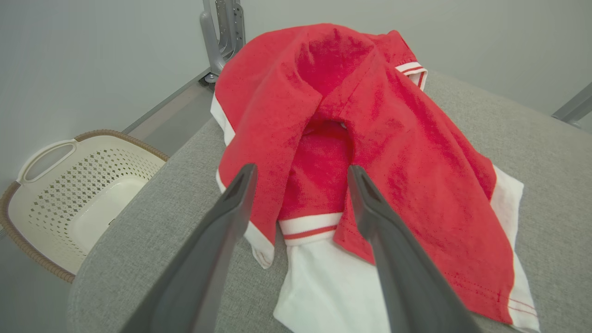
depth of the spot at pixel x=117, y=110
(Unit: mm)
About 491 mm.
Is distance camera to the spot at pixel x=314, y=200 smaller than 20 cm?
yep
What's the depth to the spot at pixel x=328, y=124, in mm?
The spot at pixel x=328, y=124 sits about 189 mm away.
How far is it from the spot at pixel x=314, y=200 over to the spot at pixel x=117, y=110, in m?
About 0.547 m, straight-line.
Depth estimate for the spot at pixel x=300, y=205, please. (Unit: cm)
Looks like 16.0 cm.
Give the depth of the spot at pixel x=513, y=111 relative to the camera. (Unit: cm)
The depth is 27.5 cm.
